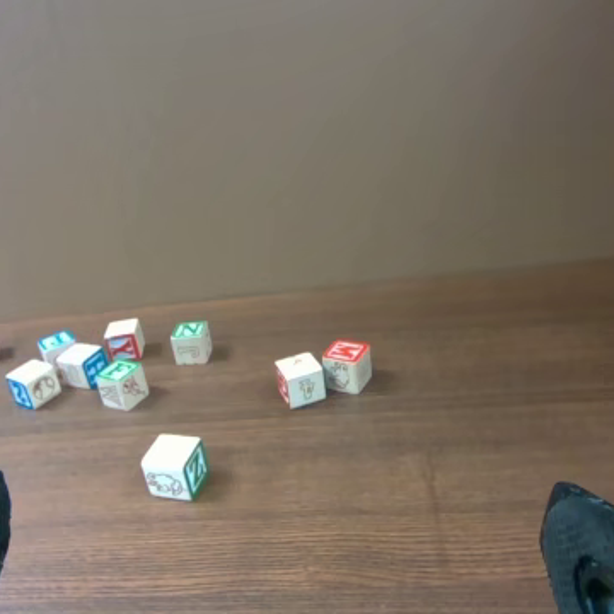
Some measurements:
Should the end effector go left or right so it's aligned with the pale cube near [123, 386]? I'd say left.
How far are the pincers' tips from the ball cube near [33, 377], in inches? Around 17.2 in to the ball cube near [33, 377].
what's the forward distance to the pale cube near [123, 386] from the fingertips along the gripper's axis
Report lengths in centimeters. Approx. 31.2 cm.
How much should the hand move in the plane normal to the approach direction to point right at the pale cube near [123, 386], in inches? The gripper should go 5.0 in left and 7.0 in down.
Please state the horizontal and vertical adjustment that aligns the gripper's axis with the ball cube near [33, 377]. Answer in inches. It's 8.4 in left and 7.2 in down.
